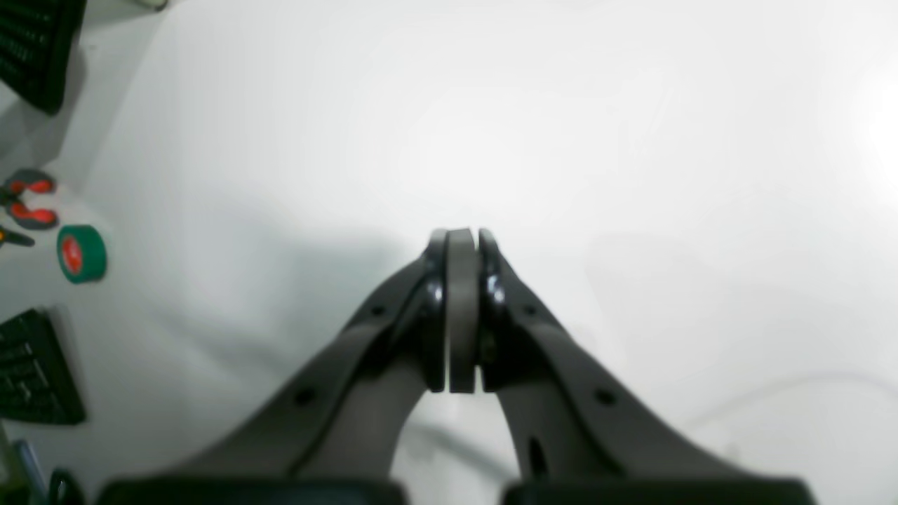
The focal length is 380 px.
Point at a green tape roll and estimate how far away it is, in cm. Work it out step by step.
Location: (79, 246)
Edges: (78, 225), (84, 282)
Size in pixels = sqrt((84 - 78)^2 + (282 - 225)^2) = 57 px
Physical size ≈ 4.5 cm
Distance = focal length * physical size / size in pixels = 380 * 4.5 / 57 = 30.0 cm
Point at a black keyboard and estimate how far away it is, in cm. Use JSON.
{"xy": [38, 393], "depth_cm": 32.5}
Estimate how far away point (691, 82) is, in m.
0.166
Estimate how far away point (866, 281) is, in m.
0.150
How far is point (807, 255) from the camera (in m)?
0.157
